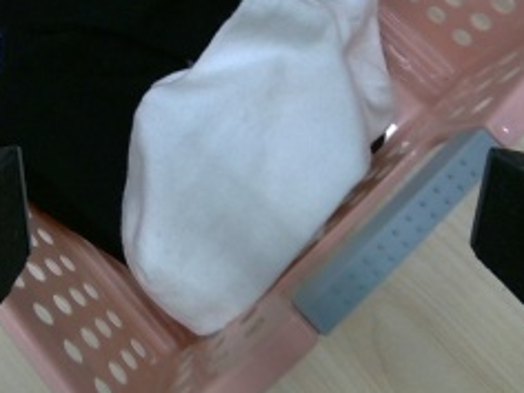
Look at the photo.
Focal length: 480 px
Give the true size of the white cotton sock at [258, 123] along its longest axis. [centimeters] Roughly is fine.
About 15 centimeters.
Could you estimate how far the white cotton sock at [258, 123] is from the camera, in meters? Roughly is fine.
About 0.18 meters.
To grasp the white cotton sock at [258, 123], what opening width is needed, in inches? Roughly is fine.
About 3 inches.
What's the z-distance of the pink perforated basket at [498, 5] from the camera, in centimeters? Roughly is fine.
About 18 centimeters.
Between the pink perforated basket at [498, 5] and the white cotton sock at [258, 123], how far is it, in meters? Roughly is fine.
About 0.10 meters.
